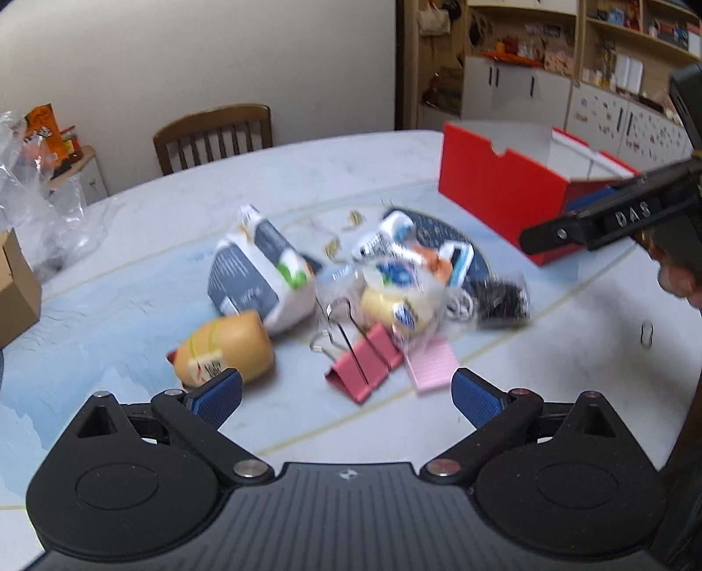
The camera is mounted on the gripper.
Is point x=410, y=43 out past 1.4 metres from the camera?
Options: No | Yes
Yes
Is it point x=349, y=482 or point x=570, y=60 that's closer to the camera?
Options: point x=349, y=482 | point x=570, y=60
point x=349, y=482
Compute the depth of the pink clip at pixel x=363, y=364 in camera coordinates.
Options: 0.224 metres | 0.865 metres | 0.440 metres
0.224 metres
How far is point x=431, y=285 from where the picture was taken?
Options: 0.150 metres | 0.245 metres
0.245 metres
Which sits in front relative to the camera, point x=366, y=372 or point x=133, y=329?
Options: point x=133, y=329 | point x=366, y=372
point x=366, y=372
